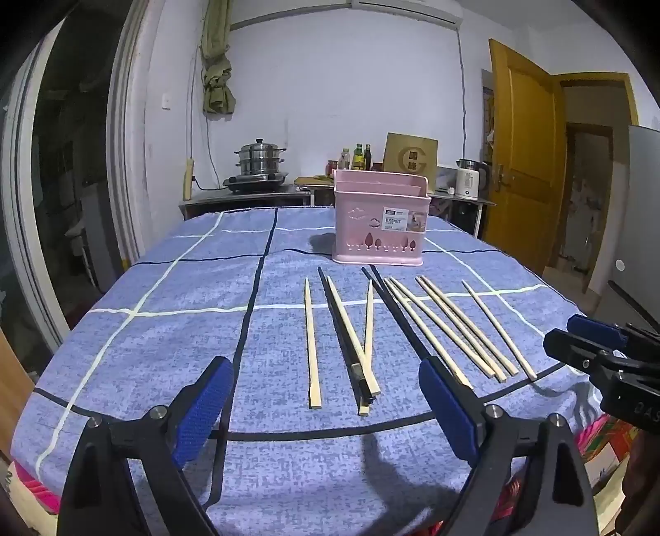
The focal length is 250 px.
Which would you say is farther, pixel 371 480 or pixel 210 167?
pixel 210 167

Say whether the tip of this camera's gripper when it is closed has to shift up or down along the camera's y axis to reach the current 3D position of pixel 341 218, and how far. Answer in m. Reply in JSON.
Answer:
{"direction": "up", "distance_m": 0.137}

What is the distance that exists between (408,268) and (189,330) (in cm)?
31.0

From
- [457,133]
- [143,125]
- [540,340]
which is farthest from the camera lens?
[457,133]

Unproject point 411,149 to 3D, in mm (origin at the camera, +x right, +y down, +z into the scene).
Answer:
(441, -726, 1127)

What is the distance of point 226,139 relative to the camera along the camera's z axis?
146.1 centimetres

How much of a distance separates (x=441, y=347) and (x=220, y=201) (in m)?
1.305

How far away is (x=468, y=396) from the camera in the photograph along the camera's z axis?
0.073 metres

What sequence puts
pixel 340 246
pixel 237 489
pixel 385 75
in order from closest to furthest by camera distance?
1. pixel 237 489
2. pixel 340 246
3. pixel 385 75

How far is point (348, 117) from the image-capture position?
1426mm

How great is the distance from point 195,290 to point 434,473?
321 mm

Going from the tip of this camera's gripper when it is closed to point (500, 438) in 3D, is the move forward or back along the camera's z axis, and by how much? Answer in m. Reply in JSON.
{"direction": "back", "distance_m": 0.079}

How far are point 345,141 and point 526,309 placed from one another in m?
1.610

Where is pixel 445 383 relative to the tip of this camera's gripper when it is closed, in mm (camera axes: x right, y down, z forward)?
(44, 1, -48)

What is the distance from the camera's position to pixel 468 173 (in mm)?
1177

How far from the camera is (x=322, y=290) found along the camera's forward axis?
311 millimetres

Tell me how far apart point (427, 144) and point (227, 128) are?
132.2 cm

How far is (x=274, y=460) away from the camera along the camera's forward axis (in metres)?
0.126

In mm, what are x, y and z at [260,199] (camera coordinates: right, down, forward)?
(-344, -459, 1217)

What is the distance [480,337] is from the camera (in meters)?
0.226

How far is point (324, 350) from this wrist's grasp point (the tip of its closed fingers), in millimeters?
90

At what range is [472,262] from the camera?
0.401 meters

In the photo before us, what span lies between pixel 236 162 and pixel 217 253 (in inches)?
57.70

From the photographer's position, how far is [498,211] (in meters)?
1.327

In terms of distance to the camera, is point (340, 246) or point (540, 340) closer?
point (540, 340)

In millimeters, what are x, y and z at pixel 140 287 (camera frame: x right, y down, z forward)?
(-277, -1, 303)

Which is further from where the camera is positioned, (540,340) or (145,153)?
(145,153)
